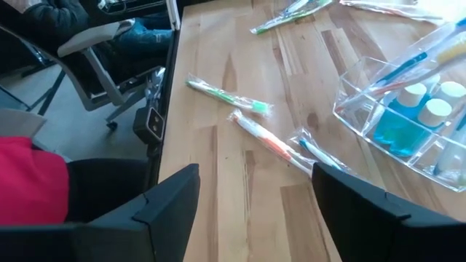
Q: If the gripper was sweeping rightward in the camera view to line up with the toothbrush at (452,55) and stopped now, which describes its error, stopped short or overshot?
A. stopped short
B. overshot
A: A
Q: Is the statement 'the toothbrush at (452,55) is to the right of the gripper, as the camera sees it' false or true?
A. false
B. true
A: B
